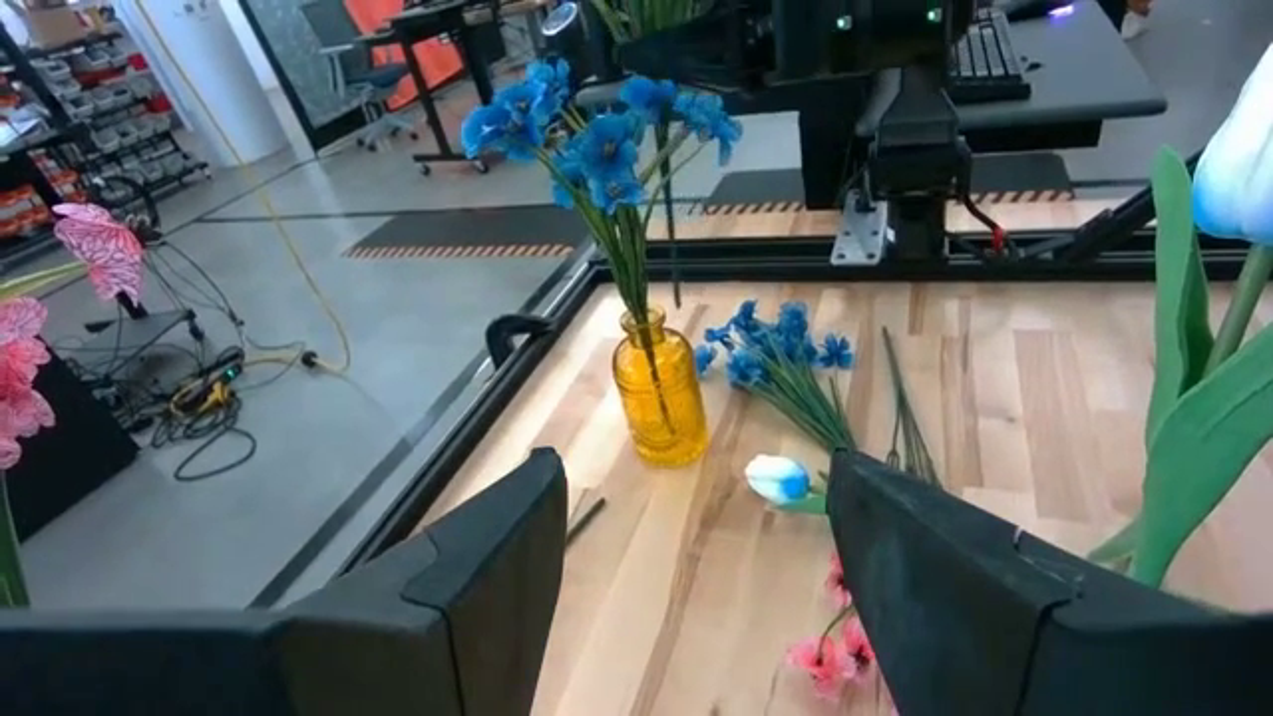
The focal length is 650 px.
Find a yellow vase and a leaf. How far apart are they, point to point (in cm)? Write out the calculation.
Yellow vase: at (657, 378), depth ≈ 48.4 cm
Leaf: at (1182, 329), depth ≈ 15.7 cm
Gap in the image plane ≈ 12.4 cm
Depth gap = 48.4 − 15.7 = 32.7 cm
Total distance = √(gap in the image plane² + depth gap²) = √(12.4² + 32.7²) = 35.0 cm
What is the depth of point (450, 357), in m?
2.43
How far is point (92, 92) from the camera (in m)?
4.62
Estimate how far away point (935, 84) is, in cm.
57.2
